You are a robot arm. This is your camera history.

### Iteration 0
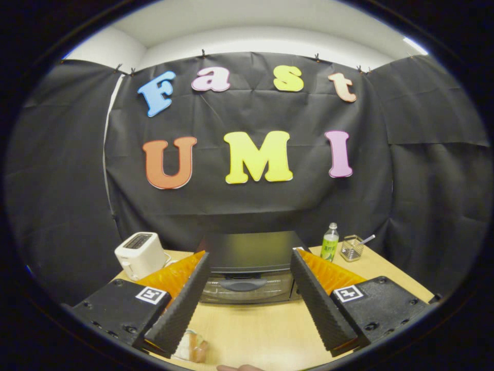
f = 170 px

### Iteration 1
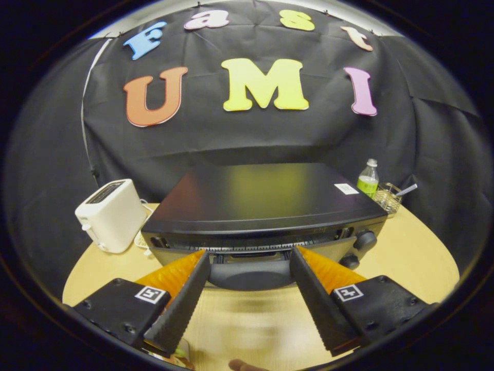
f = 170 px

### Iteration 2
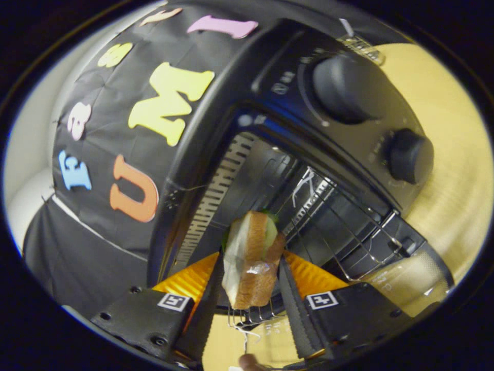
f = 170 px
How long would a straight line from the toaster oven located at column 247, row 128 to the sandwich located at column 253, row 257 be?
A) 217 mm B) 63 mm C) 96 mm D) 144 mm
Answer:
C
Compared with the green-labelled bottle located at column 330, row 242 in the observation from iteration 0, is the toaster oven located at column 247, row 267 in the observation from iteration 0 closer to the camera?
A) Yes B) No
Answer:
A
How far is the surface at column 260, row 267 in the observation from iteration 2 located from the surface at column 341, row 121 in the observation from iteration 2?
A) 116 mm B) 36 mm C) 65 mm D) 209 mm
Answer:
A
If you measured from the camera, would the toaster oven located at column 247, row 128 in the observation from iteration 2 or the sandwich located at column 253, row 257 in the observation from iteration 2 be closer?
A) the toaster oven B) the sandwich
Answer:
A
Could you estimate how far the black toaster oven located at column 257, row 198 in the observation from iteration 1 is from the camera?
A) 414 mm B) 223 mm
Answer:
B
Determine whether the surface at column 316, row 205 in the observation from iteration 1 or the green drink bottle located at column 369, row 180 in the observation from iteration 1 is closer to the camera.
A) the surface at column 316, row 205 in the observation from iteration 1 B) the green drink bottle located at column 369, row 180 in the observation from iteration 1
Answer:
A
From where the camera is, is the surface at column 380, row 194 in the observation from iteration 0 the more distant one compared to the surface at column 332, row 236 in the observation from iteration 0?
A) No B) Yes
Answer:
B
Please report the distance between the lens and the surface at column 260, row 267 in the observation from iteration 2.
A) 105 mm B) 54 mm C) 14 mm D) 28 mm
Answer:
A
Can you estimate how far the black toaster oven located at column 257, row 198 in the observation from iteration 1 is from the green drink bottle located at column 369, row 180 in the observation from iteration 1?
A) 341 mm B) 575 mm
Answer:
A
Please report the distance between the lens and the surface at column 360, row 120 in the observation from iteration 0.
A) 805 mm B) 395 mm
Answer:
A
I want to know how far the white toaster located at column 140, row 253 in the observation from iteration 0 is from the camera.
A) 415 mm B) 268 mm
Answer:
A
